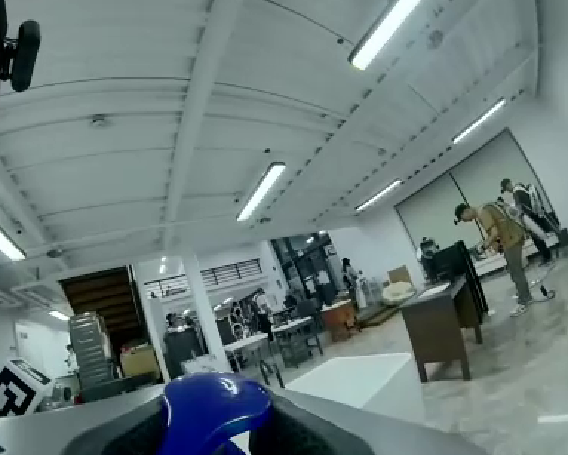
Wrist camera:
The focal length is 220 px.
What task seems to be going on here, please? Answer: It's unclear; people are standing around a workspace.
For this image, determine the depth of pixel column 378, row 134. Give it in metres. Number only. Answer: 3.50
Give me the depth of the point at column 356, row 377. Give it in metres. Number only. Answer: 1.27
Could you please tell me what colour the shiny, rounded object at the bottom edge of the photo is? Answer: Deep blue.
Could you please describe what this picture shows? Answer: It is a tilted, wide-angle view of a large indoor workspace with a white ceiling, strip lights, desks and several people, with a shiny object at the bottom edge.
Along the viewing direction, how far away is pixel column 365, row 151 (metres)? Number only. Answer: 3.86
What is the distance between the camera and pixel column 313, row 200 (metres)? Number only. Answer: 4.92
